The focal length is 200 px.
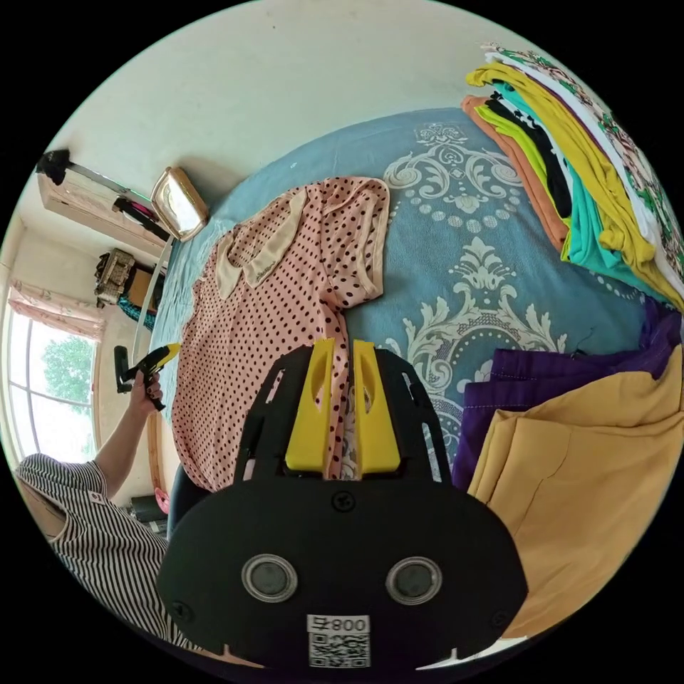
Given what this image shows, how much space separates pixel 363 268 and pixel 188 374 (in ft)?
1.480

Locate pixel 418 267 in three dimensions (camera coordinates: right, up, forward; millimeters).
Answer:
(80, 88, 194)

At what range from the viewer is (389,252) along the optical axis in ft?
0.704

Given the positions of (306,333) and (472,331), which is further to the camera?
(306,333)

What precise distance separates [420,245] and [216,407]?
40.4 cm

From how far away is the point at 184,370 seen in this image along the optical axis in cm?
39.7

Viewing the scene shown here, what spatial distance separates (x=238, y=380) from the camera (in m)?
0.298

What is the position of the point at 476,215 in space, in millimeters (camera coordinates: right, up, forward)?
(153, 155, 170)

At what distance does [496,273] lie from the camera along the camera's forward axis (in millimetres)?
155

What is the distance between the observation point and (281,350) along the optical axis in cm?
26.2

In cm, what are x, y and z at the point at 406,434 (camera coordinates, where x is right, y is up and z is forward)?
(2.3, -3.1, 6.8)

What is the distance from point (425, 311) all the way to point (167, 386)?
74.5cm

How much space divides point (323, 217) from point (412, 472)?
328mm

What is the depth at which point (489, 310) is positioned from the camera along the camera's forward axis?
154 millimetres

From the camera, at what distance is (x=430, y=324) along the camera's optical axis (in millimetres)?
179

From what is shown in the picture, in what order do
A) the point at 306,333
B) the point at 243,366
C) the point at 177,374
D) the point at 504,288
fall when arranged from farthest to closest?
the point at 177,374 → the point at 243,366 → the point at 306,333 → the point at 504,288

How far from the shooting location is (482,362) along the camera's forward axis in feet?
0.497

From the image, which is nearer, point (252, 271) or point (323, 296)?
point (323, 296)

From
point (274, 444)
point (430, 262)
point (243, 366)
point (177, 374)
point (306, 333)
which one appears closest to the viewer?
point (274, 444)

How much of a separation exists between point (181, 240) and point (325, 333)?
42.09 inches

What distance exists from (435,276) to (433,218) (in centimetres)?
8.3

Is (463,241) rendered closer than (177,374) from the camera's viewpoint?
Yes

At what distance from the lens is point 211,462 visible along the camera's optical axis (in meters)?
0.293
